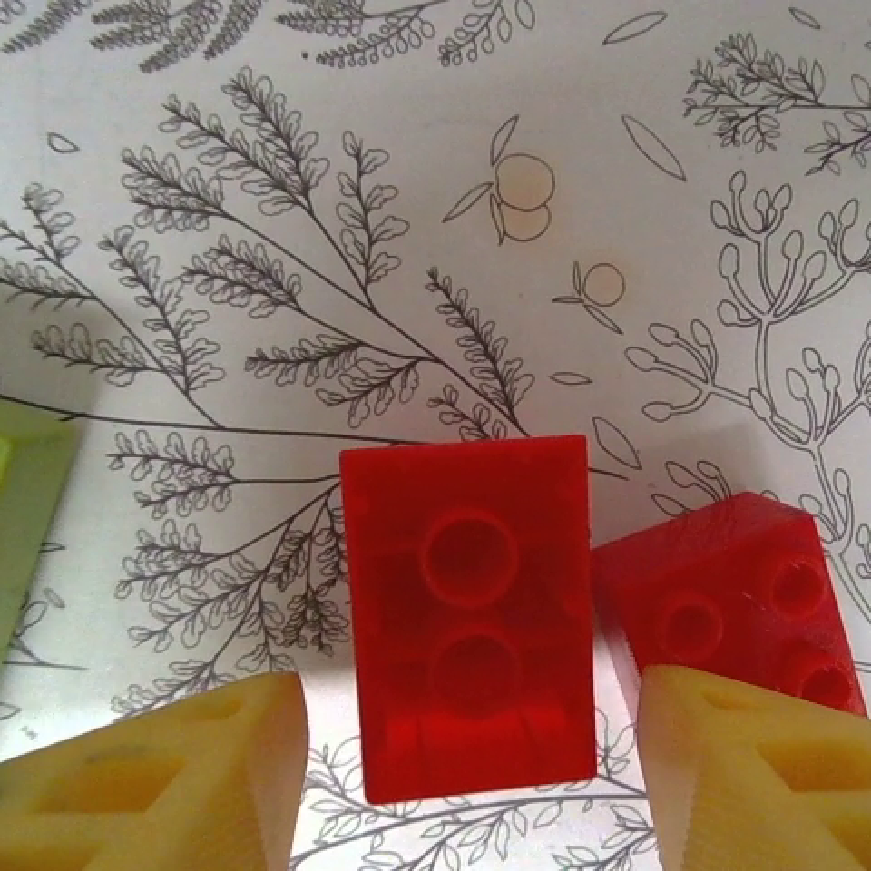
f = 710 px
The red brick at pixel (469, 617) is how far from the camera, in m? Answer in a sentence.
In this image, the depth of the red brick at pixel (469, 617) is roughly 0.094 m.
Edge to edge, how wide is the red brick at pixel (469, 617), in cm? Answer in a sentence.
The breadth of the red brick at pixel (469, 617) is about 3.1 cm.
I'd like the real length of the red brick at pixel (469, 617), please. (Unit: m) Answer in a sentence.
End to end, the red brick at pixel (469, 617) spans about 0.047 m.
